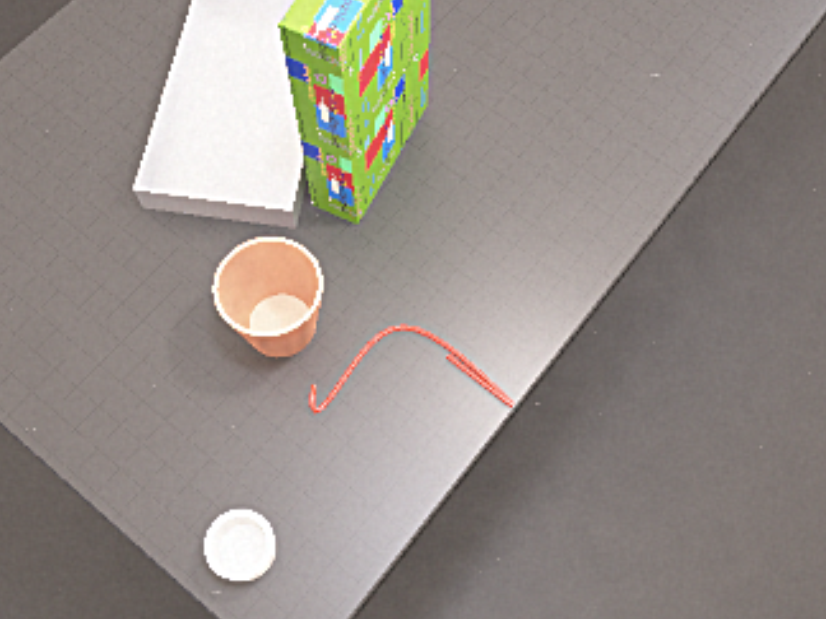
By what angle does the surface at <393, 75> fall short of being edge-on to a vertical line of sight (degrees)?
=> about 0 degrees
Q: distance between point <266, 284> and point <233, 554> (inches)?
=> about 8 in
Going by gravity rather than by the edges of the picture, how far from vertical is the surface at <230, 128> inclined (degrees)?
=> about 90 degrees
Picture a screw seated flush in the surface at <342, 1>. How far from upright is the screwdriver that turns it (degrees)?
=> about 0 degrees
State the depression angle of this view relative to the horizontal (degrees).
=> about 66 degrees
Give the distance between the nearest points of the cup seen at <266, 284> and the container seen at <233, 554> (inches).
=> about 5 in
